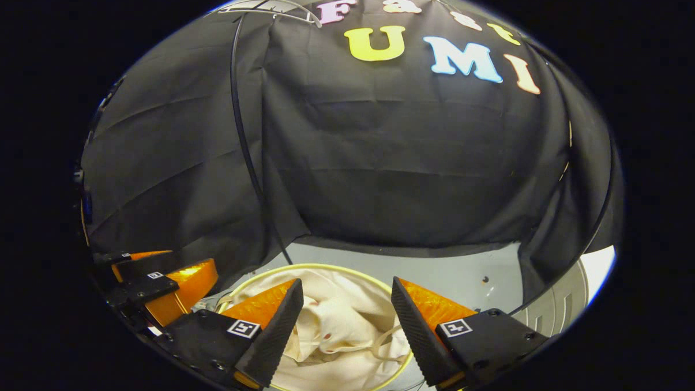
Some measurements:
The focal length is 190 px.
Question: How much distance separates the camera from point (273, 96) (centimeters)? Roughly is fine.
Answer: Point (273, 96) is at a depth of 75cm.

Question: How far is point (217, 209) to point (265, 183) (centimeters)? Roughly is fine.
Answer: Point (217, 209) and point (265, 183) sit about 30cm from each other.

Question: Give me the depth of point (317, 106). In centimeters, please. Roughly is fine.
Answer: In this image, the depth of point (317, 106) is roughly 74cm.

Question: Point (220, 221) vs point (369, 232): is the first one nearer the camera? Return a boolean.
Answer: True

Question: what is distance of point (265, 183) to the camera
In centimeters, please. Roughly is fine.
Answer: Point (265, 183) sits 91cm from the camera.

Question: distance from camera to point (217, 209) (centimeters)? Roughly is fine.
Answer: Measured from the camera, point (217, 209) is 69cm away.

